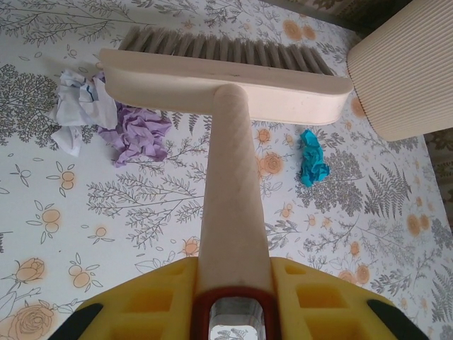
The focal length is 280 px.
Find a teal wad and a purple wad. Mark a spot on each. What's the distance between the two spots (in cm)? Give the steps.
Teal wad: pixel (311, 159), depth ≈ 37.3 cm
Purple wad: pixel (139, 133), depth ≈ 26.9 cm
Gap in the image plane ≈ 20.1 cm
Depth gap = 37.3 − 26.9 = 10.4 cm
Straight-line distance = √(gap in the image plane² + depth gap²) = √(20.1² + 10.4²) = 22.6 cm
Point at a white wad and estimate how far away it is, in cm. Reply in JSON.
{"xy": [76, 108], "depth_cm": 24.3}
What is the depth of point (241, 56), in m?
0.180
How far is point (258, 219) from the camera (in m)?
0.093
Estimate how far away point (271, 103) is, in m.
0.162
